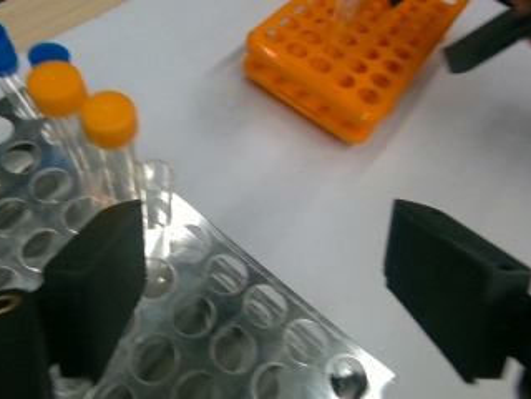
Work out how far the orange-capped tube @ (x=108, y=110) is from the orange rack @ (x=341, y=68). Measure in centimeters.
20.9 centimeters

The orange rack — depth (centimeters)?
28.2 centimeters

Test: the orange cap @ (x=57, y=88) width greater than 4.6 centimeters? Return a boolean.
false

